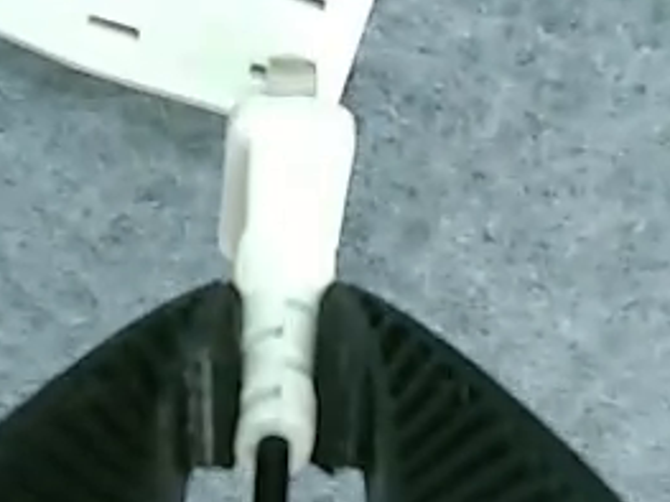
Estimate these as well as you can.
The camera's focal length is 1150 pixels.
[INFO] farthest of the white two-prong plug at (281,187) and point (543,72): point (543,72)
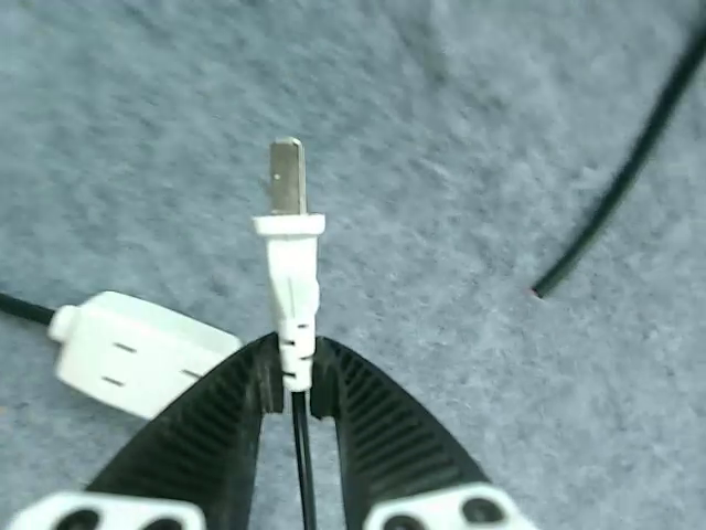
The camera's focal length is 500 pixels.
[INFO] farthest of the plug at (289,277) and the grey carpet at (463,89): grey carpet
